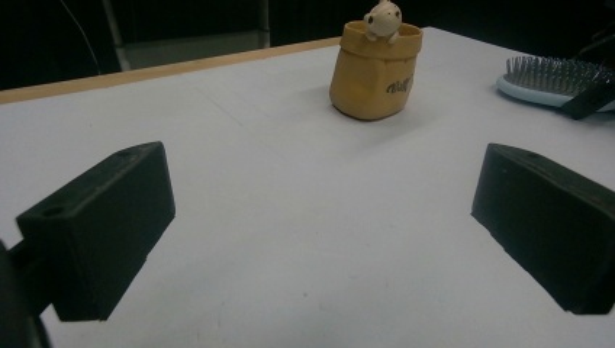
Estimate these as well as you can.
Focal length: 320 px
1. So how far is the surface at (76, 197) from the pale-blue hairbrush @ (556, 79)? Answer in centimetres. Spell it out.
forty-six centimetres
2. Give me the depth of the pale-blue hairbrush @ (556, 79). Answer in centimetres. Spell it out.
thirty-six centimetres
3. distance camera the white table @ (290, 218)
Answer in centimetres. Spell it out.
twenty centimetres
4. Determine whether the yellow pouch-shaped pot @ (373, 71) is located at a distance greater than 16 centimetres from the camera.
yep
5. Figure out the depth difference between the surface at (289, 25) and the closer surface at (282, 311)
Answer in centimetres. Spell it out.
two hundred nine centimetres
